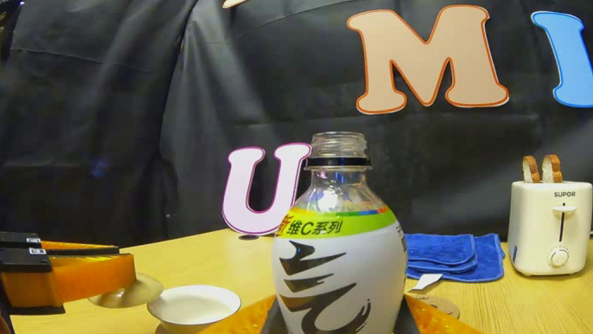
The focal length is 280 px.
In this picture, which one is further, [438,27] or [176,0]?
[176,0]

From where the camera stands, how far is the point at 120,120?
912 millimetres

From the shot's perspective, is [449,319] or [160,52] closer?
[449,319]

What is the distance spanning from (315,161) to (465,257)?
1.409ft

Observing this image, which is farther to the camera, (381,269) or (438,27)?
(438,27)

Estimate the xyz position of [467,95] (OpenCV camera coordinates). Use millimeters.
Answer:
(384, -195, 526)

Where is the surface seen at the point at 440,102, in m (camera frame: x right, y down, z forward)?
(0.332, -0.178, 0.568)

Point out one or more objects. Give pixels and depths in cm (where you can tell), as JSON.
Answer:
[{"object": "toaster", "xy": [551, 226], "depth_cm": 25.9}, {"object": "water bottle", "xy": [338, 294]}, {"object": "towel", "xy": [453, 255], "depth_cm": 40.8}, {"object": "teacup", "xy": [194, 307]}]

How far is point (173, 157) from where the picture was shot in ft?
3.520

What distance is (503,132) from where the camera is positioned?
485 mm

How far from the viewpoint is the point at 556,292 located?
0.210 m

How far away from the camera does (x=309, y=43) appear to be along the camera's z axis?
0.770 m

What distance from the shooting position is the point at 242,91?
929 mm

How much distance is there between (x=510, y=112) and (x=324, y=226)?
61.6cm

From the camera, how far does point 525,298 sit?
0.234 m

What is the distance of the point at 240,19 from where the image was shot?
958 millimetres

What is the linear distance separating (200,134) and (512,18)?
3.564ft

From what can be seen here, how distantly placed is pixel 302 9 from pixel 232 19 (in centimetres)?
37.3
